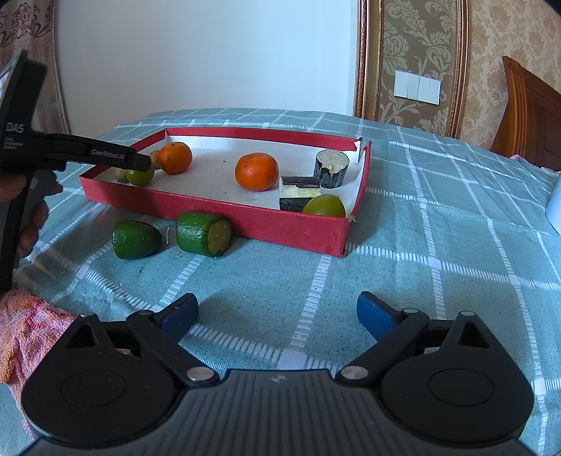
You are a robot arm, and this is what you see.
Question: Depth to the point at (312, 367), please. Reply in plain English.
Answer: The distance from the camera to the point at (312, 367) is 12.6 cm.

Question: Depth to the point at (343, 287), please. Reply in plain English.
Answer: The distance from the camera to the point at (343, 287) is 17.1 cm.

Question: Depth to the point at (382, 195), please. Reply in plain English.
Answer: The distance from the camera to the point at (382, 195) is 27.2 cm.

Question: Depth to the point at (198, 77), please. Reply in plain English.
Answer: The distance from the camera to the point at (198, 77) is 78.9 cm.

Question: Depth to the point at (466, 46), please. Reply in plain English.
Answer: The distance from the camera to the point at (466, 46) is 55.2 cm.

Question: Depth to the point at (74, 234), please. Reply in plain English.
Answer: The distance from the camera to the point at (74, 234) is 21.9 cm.

